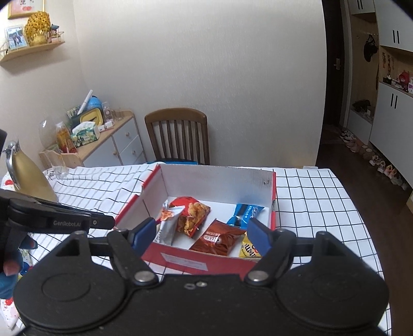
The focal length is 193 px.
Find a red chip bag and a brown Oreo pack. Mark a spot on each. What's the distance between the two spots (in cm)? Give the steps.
Red chip bag: at (192, 213), depth: about 40.6 cm
Brown Oreo pack: at (219, 239), depth: about 33.4 cm
Offset in the image plane: about 6.3 cm
Depth offset = 40.6 - 33.4 = 7.2 cm
Distance = sqrt(offset in the image plane^2 + depth offset^2) = sqrt(6.3^2 + 7.2^2) = 9.6 cm
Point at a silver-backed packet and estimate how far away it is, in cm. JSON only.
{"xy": [167, 227], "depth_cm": 36.5}
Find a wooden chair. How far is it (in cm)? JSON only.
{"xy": [178, 134], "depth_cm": 125.6}
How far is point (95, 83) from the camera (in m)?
1.09
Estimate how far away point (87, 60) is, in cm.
98.0
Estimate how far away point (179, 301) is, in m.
0.05
